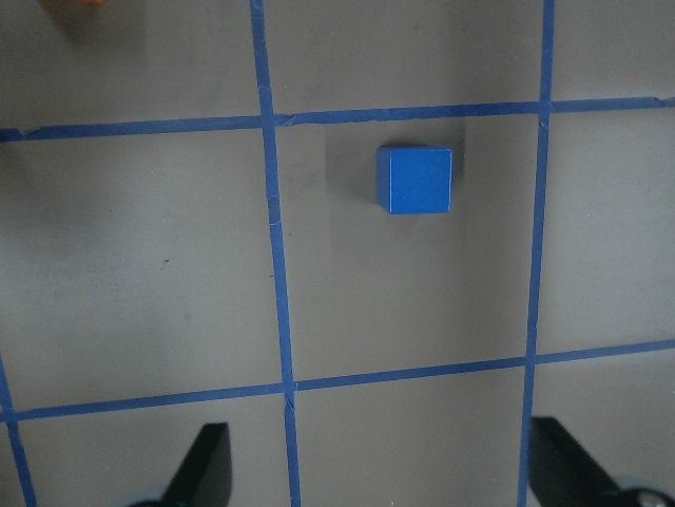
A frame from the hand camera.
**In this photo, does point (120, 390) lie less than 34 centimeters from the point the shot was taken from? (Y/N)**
N.

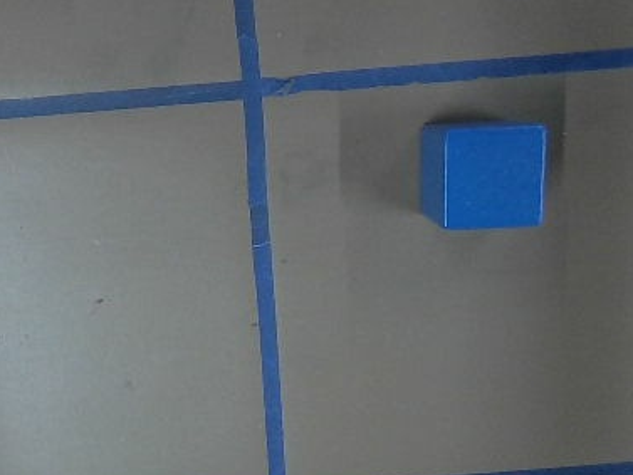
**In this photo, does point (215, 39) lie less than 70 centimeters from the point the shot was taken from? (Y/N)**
Y.

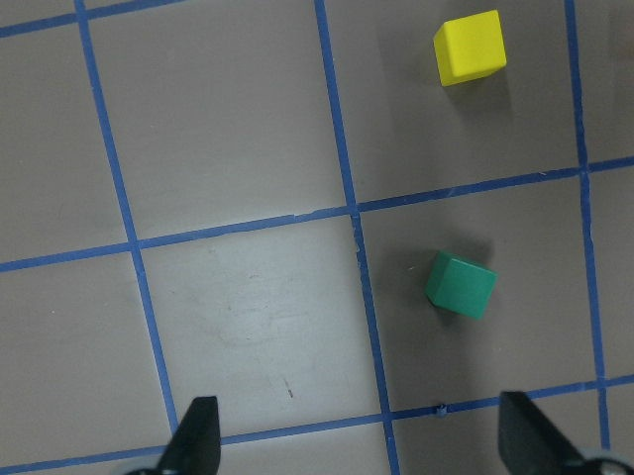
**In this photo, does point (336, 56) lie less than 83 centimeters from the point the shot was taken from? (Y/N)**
Y.

